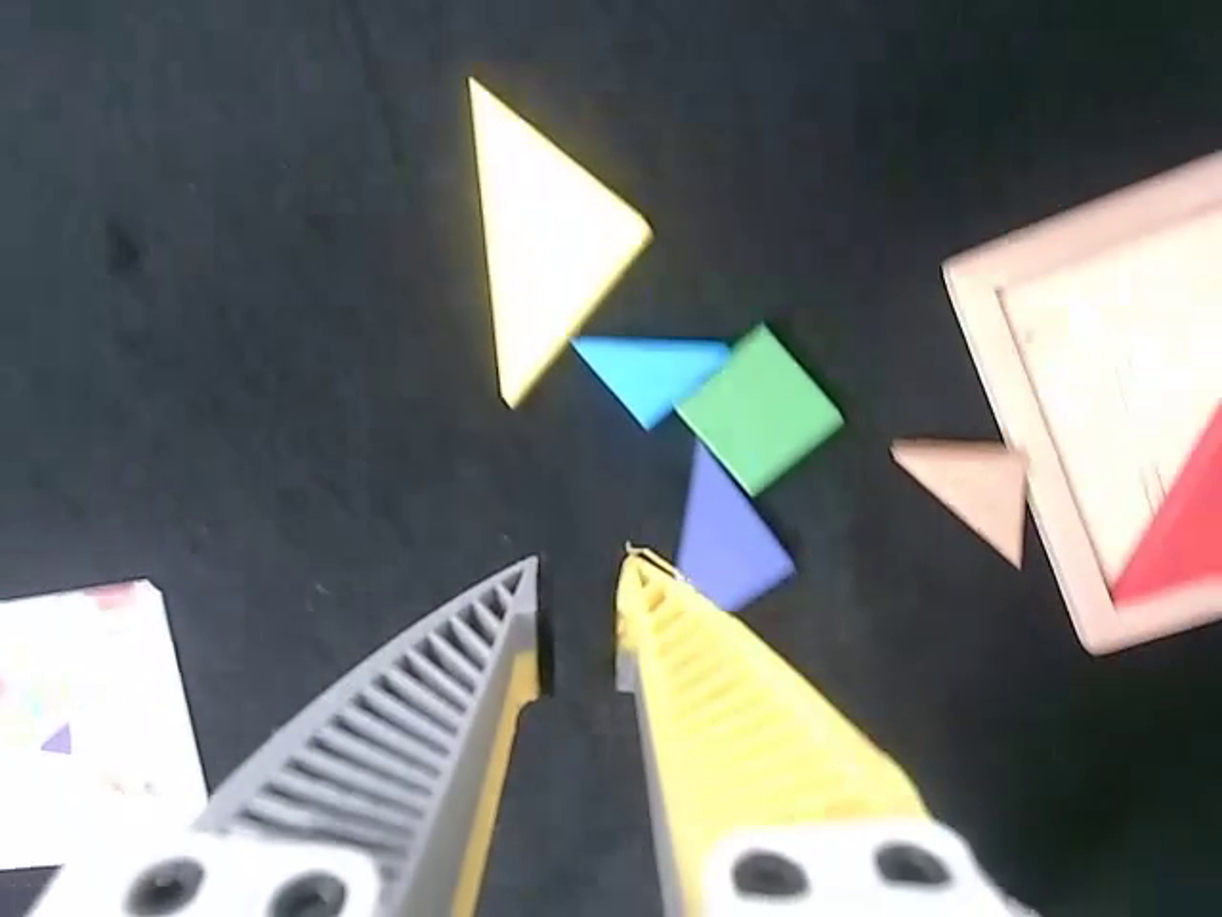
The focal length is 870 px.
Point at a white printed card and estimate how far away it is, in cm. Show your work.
Pixel: (86, 717)
Endpoints: (66, 593), (102, 816)
Size in the image = √((102 − 66)² + (816 − 593)²) = 226 px
Actual size ≈ 8.4 cm
Distance = focal length × actual size ÷ size in the image = 870 × 8.4 ÷ 226 = 32.3 cm
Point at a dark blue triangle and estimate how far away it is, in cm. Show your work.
Pixel: (730, 537)
Endpoints: (676, 557), (752, 502)
Size in the image = √((752 − 676)² + (557 − 502)²) = 94 px
Actual size ≈ 2.9 cm
Distance = focal length × actual size ÷ size in the image = 870 × 2.9 ÷ 94 = 26.8 cm
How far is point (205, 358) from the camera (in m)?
0.288
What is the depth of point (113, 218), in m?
0.286
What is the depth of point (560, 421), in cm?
27.2
